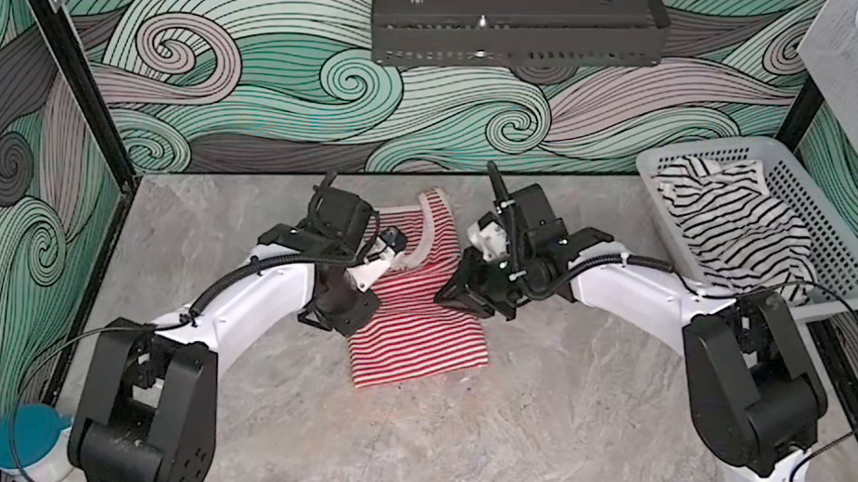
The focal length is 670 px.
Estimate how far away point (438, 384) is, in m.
0.972
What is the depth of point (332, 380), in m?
0.976
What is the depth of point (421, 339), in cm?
97.5
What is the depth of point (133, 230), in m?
1.154
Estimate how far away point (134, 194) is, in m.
1.215
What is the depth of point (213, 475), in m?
0.884
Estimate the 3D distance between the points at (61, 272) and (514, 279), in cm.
73.3
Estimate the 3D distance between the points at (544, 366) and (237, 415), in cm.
44.5
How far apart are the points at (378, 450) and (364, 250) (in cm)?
28.3
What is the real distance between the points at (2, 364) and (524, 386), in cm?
72.0
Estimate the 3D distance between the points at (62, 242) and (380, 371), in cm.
55.6
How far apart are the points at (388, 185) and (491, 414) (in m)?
0.472
